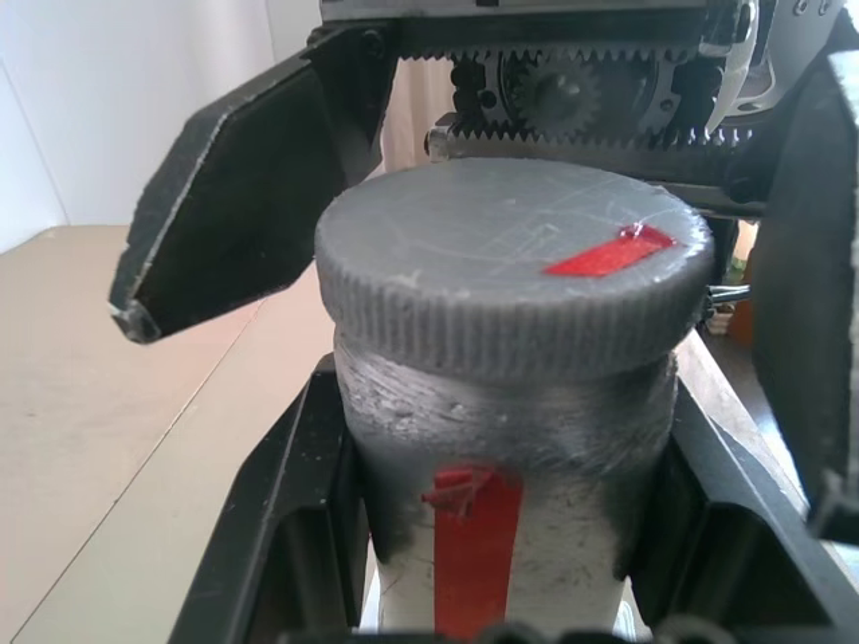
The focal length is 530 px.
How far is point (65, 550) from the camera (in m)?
0.267
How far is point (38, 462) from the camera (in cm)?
32.4
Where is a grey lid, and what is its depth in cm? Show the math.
Location: (434, 254)
Opposite edges: (318, 269), (710, 269)
Size in pixels = 710 - 318 = 392 px
Physical size ≈ 4.2 cm
Distance from the camera = focal length * physical size / size in pixels = 530 * 4.2 / 392 = 5.7 cm
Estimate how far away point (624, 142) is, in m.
0.098
